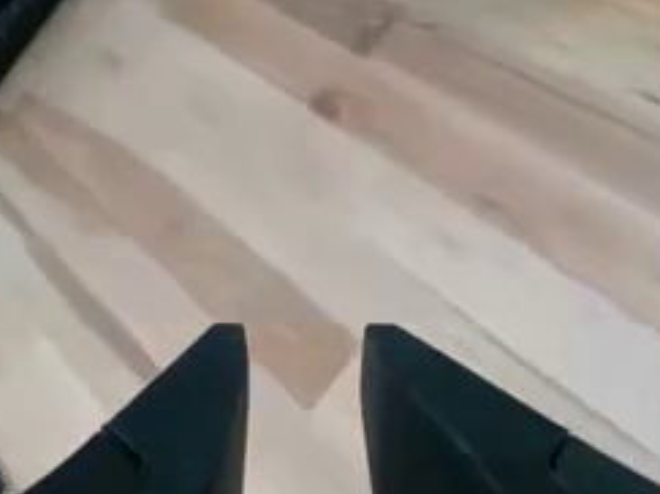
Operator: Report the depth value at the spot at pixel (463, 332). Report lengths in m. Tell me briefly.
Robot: The spot at pixel (463, 332) lies at roughly 0.451 m from the camera.
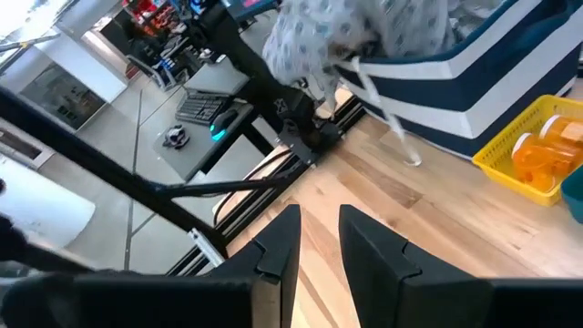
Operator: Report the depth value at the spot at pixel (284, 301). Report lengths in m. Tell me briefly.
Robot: The spot at pixel (284, 301) lies at roughly 0.066 m from the camera.
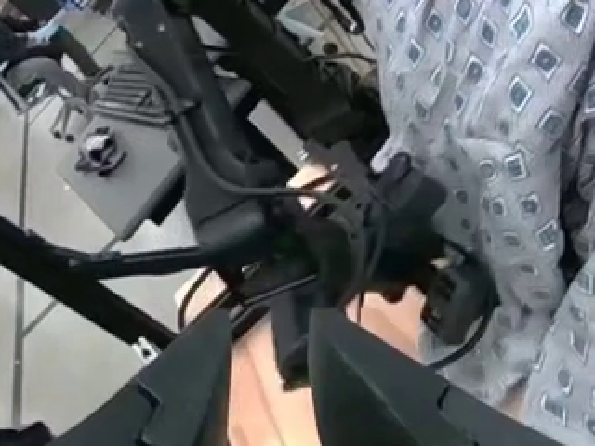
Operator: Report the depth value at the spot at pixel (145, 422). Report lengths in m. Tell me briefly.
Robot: The spot at pixel (145, 422) lies at roughly 0.062 m from the camera.
